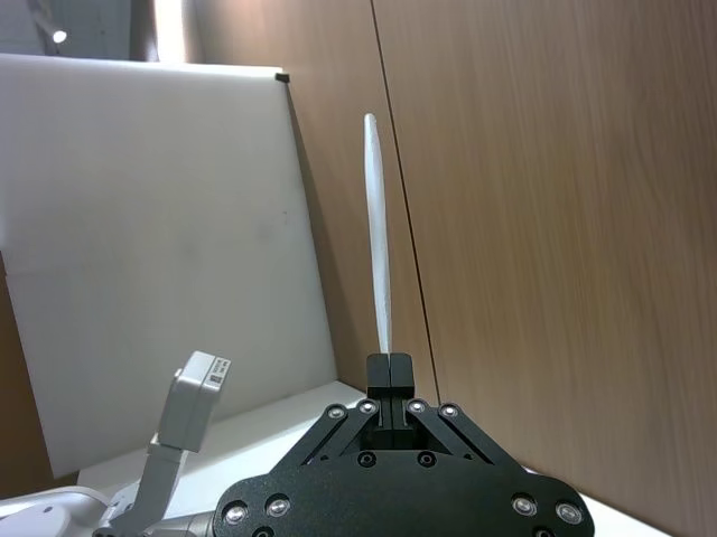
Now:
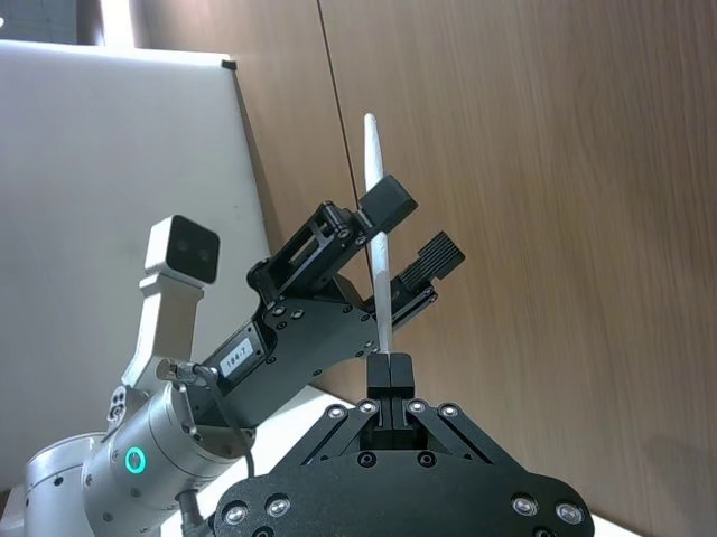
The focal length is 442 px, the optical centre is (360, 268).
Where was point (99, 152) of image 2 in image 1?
[162, 161]
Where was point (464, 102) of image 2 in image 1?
[520, 119]
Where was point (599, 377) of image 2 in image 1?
[653, 388]
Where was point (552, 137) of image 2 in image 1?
[610, 155]
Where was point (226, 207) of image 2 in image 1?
[276, 213]
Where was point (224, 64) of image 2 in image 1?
[278, 77]
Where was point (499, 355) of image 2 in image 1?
[548, 363]
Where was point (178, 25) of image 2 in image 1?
[232, 39]
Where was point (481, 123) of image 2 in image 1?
[537, 140]
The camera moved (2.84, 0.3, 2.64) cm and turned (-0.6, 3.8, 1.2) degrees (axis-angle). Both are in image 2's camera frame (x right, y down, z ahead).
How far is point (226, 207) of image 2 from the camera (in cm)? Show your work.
In image 1: (276, 213)
Lens distortion: small
With the camera's turn undone = (276, 213) rotated by (0.6, -3.8, -1.2) degrees = (244, 210)
Disparity in x = 244 - 226 = 18 px
Pixels from centre = 244 - 360 = -116 px
Depth = (focal length * move right - pixels from centre * move ahead) / disparity = (442 * 2.84 - (-116) * 2.64) / 18 = (1255.28 - (-306.24)) / 18 = 1561.52 / 18 = 86.8 cm
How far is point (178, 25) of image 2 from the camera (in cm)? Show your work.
In image 1: (232, 39)
Lens distortion: small
With the camera's turn undone = (232, 39) rotated by (0.6, -3.8, -1.2) degrees = (194, 31)
Disparity in x = 194 - 178 = 16 px
Pixels from centre = 194 - 360 = -166 px
Depth = (focal length * move right - pixels from centre * move ahead) / disparity = (442 * 2.84 - (-166) * 2.64) / 16 = (1255.28 - (-438.24)) / 16 = 1693.52 / 16 = 105.8 cm
